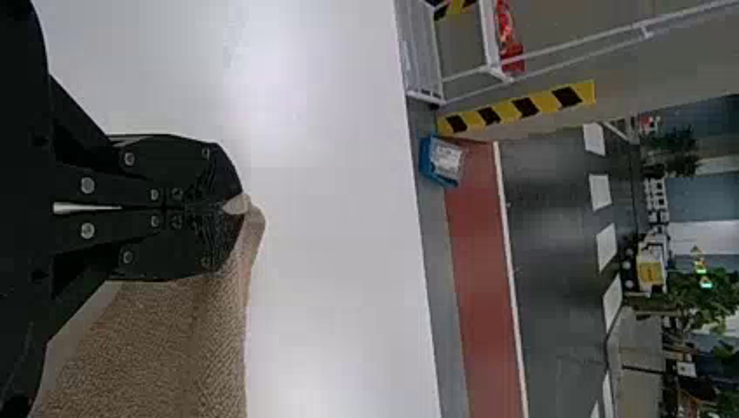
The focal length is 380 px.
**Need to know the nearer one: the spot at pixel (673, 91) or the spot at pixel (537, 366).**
the spot at pixel (673, 91)

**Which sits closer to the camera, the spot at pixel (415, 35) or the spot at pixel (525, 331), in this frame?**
the spot at pixel (415, 35)

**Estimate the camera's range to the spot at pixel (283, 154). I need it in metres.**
0.33m

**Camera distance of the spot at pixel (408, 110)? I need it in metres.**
1.98m

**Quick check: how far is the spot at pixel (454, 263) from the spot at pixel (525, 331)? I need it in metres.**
1.34m

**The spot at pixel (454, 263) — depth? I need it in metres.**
2.22m

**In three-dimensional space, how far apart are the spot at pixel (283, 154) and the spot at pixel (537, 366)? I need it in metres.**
3.56m

